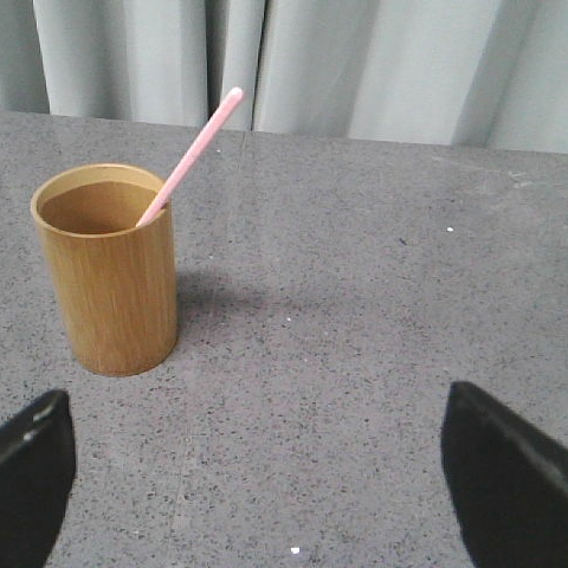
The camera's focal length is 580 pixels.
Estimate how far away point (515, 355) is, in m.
0.452
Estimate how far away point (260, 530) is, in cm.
34.0
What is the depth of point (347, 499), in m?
0.357
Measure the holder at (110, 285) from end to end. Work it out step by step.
Real span ≈ 14.7 cm
Endpoints: (87, 165), (147, 369)
Apparent span = √((147 - 87)² + (369 - 165)²) = 213 px
